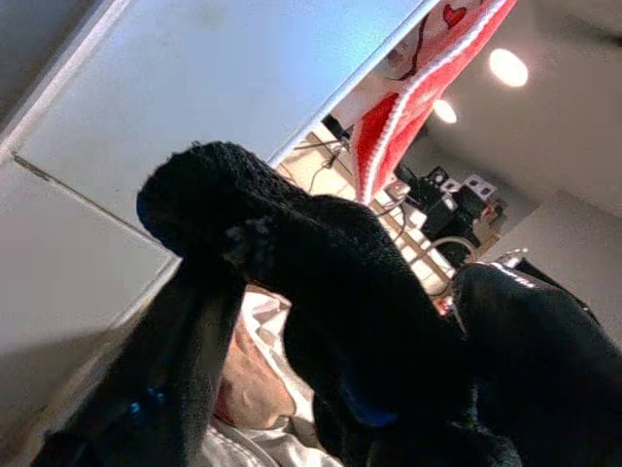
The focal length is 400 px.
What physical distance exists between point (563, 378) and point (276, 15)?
41.7 cm

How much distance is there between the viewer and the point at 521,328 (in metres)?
0.069

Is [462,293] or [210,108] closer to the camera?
[462,293]

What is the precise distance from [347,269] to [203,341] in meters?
0.030

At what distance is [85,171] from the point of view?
1.376 ft

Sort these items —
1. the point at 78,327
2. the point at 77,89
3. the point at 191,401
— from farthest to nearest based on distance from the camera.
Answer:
the point at 78,327
the point at 77,89
the point at 191,401

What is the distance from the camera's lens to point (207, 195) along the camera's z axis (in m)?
0.078

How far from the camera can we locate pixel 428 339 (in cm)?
7.3

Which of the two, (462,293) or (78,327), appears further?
(78,327)

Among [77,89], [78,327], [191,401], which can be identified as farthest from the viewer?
[78,327]

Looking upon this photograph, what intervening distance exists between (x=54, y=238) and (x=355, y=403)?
0.477 m

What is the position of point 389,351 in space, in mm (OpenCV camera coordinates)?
(14, 22, 73)

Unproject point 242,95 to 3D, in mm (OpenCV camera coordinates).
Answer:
(-78, -148, 429)

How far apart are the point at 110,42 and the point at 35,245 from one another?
240 millimetres

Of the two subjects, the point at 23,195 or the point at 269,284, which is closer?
the point at 269,284

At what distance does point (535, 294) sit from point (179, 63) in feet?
1.337

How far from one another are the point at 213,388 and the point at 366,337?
3.6 centimetres

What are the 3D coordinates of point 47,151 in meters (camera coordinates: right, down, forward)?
(-0.270, -0.082, 0.398)

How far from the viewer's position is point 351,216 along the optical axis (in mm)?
86

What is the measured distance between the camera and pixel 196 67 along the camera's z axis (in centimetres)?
40.0

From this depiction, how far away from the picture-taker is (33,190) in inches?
16.18

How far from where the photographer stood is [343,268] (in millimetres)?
73

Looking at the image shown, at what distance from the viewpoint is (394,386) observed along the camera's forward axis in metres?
0.073
